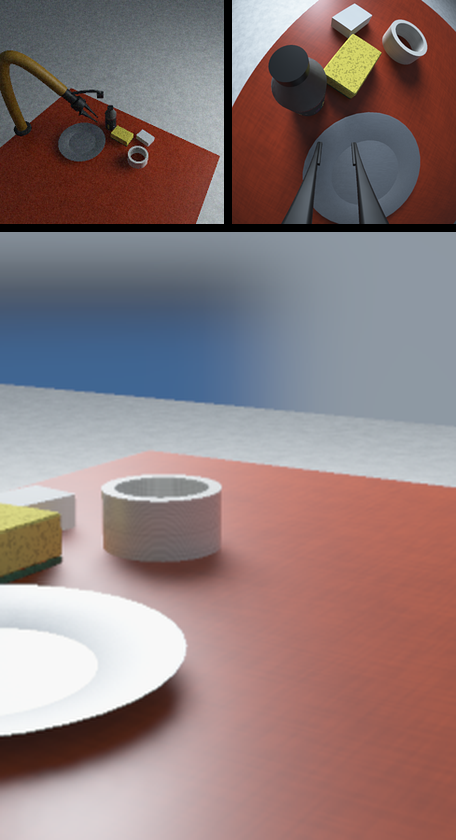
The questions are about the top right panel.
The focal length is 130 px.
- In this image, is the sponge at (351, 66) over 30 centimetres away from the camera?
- No.
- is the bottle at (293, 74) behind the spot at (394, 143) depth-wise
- No.
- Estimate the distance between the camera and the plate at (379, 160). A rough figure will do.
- 24 centimetres.
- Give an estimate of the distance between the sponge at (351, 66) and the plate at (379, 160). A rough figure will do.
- 18 centimetres.
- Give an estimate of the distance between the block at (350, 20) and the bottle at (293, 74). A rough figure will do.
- 23 centimetres.
